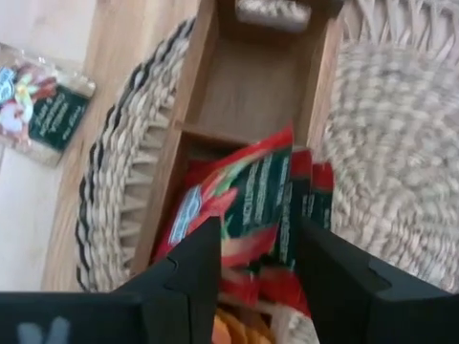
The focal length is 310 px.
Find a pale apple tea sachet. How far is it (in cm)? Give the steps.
Location: (26, 111)
Opposite edges: (7, 145), (49, 60)
Size in pixels = sqrt((49 - 7)^2 + (145 - 60)^2) = 95 px
Real size ≈ 6.6 cm
Depth = focal length * real size / size in pixels = 310 * 6.6 / 95 = 21.5 cm
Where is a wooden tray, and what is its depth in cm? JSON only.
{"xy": [252, 90], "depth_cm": 20.6}
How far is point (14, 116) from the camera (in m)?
0.210
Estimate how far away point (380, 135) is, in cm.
20.5
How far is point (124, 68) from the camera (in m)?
0.220
